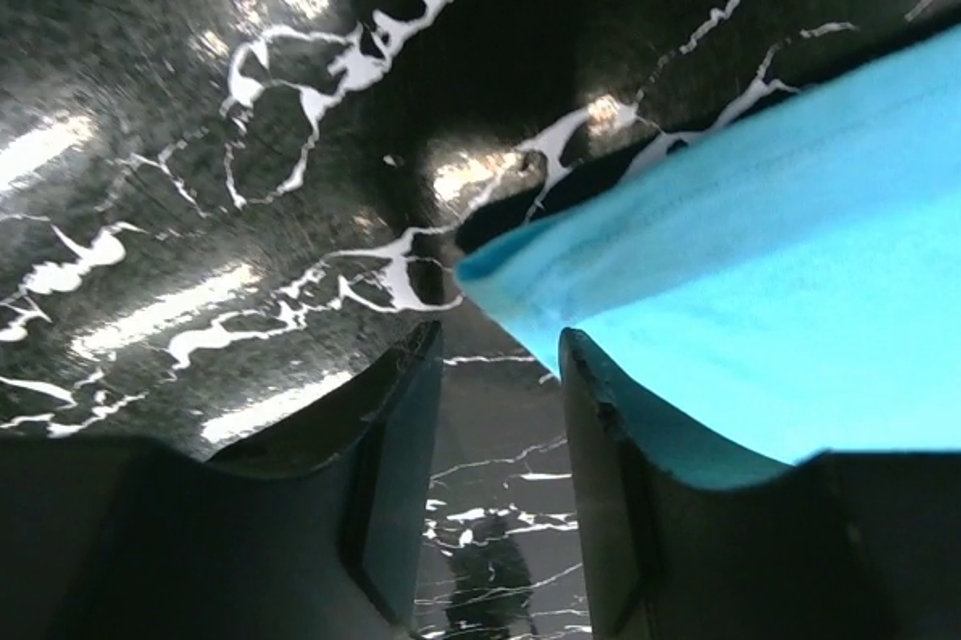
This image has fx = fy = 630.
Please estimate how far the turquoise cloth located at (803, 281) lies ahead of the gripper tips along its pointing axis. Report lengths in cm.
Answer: 1.5 cm
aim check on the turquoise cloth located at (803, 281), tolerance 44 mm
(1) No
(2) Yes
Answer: (1) No
